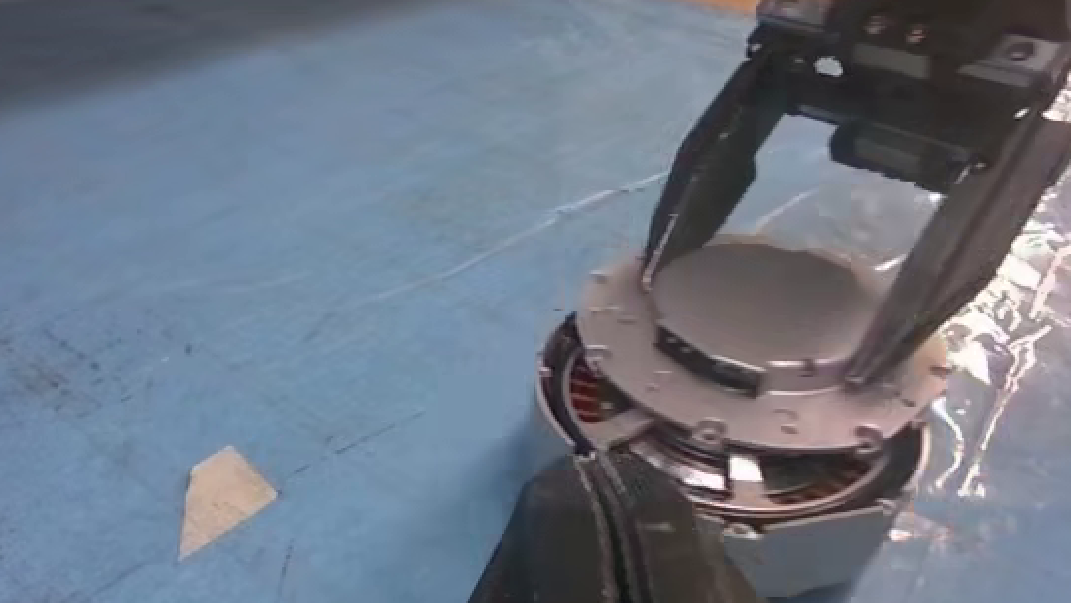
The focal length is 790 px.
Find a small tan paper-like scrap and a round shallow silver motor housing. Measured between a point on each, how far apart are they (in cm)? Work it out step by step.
Small tan paper-like scrap: at (227, 494), depth ≈ 19.8 cm
Round shallow silver motor housing: at (707, 371), depth ≈ 18.4 cm
Offset in the image plane ≈ 12.2 cm
Depth offset = 19.8 - 18.4 = 1.4 cm
Distance = √(offset in the image plane² + depth offset²) = √(12.2² + 1.4²) = 12.3 cm
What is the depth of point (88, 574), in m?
0.177
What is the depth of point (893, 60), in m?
0.192
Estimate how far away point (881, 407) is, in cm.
17.5
